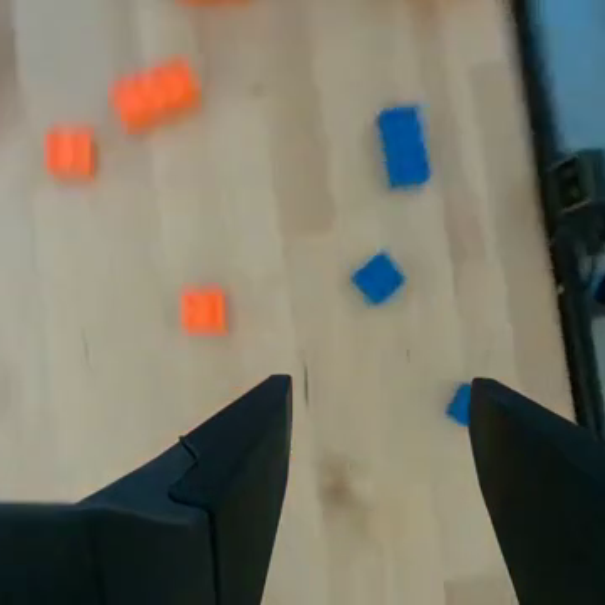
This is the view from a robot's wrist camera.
width (the small square blue block near column 380, row 278): 3.5 cm
the orange block near column 152, row 94 major axis length: 6.6 cm
depth of the small square blue block near column 380, row 278: 44.3 cm
the orange block near column 152, row 94 z distance from camera: 42.5 cm
the small square blue block near column 380, row 278 / the orange block near column 152, row 94 distance: 23.1 cm
